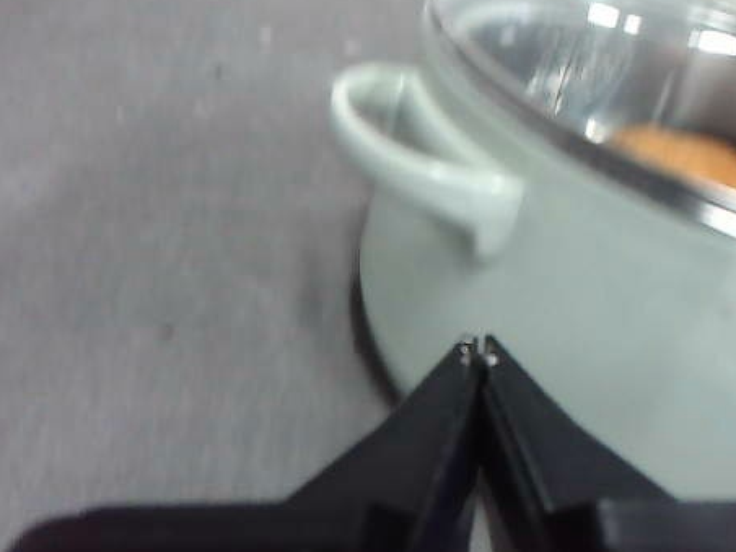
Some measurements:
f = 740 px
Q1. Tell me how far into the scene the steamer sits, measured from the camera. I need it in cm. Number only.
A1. 18.5

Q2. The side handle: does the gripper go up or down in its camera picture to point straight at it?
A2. up

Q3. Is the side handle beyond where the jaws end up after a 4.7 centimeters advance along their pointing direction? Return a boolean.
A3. True

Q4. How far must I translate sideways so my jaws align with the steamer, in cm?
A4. 3.8 to the right

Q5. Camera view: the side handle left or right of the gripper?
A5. left

